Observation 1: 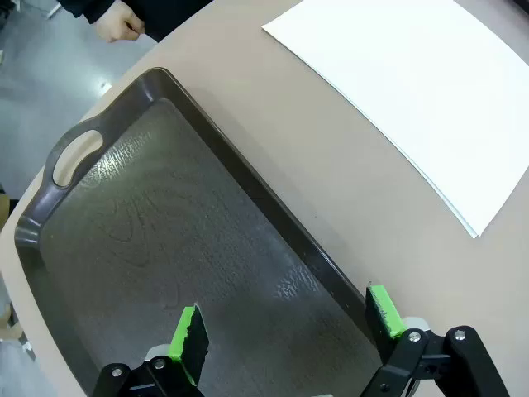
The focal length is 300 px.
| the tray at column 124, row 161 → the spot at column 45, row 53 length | 229.5 cm |
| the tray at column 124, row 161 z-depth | 28.2 cm |
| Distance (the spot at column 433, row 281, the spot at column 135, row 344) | 28.4 cm |
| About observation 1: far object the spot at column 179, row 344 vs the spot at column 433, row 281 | The spot at column 433, row 281 |
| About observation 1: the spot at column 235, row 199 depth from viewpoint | 25.7 cm |
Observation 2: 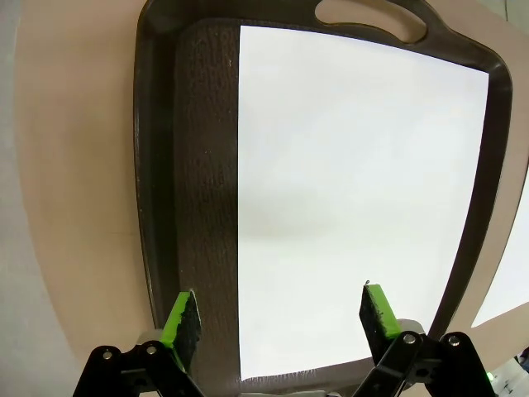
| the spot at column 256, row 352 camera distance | 25.5 cm |
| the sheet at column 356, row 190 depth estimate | 21.2 cm |
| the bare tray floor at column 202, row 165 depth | 18.4 cm |
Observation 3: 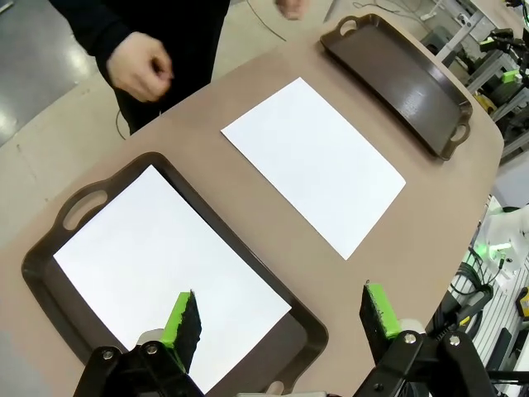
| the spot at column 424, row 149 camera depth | 58.5 cm |
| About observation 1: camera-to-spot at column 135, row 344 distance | 25.7 cm |
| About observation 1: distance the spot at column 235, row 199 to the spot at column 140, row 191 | 9.9 cm |
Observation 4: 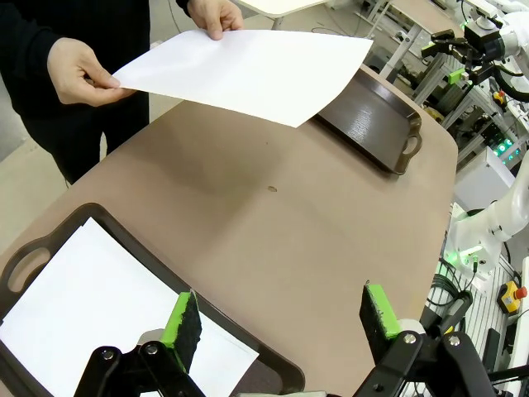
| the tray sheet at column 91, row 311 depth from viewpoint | 32.8 cm |
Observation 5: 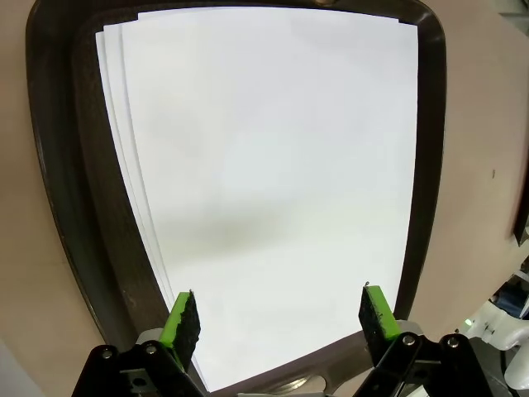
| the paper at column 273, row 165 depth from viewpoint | 19.3 cm |
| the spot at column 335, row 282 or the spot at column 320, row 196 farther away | The spot at column 335, row 282 |
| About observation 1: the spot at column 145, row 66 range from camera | 29.6 cm |
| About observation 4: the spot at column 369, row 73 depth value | 74.2 cm |
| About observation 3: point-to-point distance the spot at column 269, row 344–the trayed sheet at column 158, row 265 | 19.7 cm |
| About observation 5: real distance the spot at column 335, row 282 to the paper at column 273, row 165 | 13.1 cm |
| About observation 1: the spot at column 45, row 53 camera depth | 157.2 cm |
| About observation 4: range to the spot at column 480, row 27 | 39.8 cm |
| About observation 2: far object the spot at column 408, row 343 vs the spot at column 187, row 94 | The spot at column 187, row 94 |
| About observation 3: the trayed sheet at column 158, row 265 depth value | 40.0 cm |
